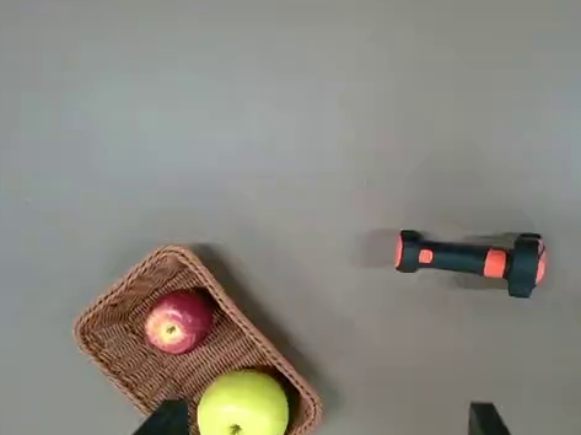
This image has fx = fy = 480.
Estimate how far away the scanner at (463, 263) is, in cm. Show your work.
Physical size ≈ 17.2 cm
Opposite edges: (394, 262), (545, 266)
Size in pixels = √((545 - 394)² + (266 - 262)²) = 151 px
Distance from the camera = focal length · physical size / size in pixels = 480 · 17.2 / 151 = 54.7 cm
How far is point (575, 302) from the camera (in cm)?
62.5
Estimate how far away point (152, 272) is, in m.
0.589
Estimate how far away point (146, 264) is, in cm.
57.1
